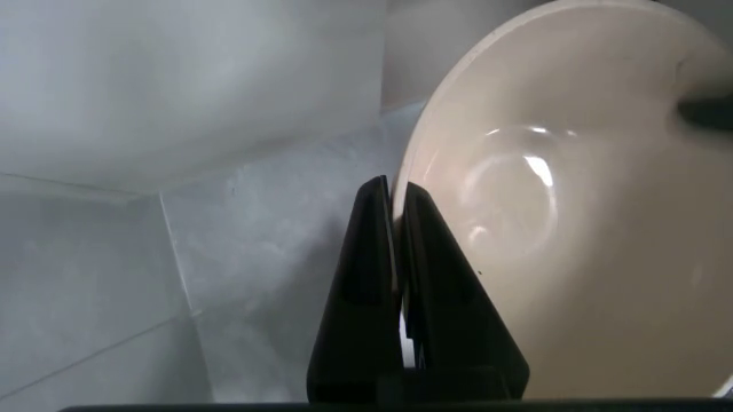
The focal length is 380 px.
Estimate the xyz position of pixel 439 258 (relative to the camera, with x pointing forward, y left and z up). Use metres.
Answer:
(0.083, -0.016, -0.010)

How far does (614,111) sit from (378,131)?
55.6 cm

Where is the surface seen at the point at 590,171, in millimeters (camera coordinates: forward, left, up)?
(156, -94, 17)

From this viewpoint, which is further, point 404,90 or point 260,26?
point 404,90

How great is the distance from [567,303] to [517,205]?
0.150ft

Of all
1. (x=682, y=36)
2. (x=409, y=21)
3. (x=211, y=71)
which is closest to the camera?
(x=682, y=36)

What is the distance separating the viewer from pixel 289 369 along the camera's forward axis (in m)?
0.682

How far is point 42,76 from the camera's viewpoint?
23.1 cm

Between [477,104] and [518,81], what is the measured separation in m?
0.017

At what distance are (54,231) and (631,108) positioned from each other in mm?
570

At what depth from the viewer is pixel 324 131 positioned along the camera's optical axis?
542 mm

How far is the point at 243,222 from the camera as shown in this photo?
676mm

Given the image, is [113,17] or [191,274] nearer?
[113,17]

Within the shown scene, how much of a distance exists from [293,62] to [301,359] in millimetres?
541

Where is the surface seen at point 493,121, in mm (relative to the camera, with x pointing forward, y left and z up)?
(148, -50, 35)

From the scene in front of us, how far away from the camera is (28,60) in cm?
21.4

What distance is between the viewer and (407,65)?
0.555 meters

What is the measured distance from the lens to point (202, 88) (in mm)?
310

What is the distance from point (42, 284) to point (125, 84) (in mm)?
299

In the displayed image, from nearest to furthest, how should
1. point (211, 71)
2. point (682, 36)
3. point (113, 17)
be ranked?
point (682, 36) → point (113, 17) → point (211, 71)

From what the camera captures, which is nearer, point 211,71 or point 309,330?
point 211,71

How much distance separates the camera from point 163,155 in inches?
16.86

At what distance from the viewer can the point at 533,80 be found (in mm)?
136
